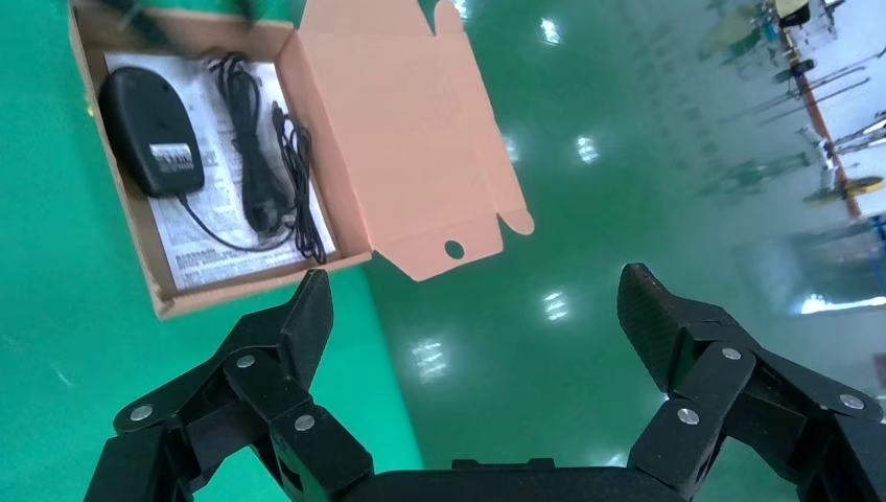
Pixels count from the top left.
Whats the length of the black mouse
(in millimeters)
112

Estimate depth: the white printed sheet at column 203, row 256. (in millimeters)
386

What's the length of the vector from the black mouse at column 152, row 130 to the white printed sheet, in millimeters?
110

